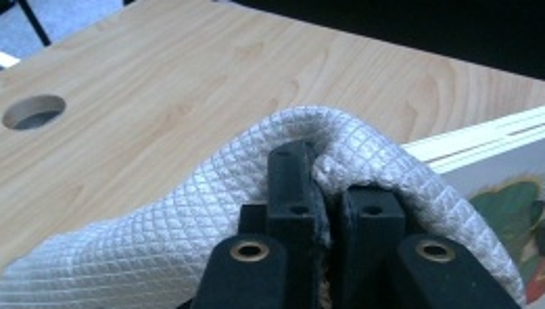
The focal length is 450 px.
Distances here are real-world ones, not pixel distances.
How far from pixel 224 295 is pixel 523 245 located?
0.496 ft

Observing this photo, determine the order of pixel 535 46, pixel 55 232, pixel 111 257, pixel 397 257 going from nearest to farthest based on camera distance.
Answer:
pixel 397 257 → pixel 111 257 → pixel 55 232 → pixel 535 46

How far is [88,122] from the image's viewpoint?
35.9 centimetres

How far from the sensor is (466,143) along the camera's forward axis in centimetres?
13.0

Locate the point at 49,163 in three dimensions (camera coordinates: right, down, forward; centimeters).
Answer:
(-16.0, 0.7, 32.4)

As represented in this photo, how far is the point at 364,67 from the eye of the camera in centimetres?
40.9

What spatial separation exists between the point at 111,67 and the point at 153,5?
0.454ft

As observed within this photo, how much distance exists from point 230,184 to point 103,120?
0.276 metres

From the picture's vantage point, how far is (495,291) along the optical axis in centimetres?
6.1

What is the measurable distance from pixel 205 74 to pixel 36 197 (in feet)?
0.579

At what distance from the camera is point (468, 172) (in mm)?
122

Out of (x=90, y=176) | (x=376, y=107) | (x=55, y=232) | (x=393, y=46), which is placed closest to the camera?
(x=55, y=232)

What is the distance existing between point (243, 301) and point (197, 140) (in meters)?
0.284

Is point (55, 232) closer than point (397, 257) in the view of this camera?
No

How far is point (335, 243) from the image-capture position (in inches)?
3.42

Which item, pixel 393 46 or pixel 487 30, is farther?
pixel 487 30

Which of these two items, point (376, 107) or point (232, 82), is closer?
point (376, 107)

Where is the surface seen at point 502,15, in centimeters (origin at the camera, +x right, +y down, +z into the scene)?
(52.9, -32.0, 104.5)

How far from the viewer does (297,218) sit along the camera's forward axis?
77 millimetres

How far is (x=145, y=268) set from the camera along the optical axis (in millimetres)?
112

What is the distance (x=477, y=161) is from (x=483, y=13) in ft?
3.583

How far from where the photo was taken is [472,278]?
0.064 metres

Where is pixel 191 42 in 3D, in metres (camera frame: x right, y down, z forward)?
(-0.081, -0.111, 0.453)
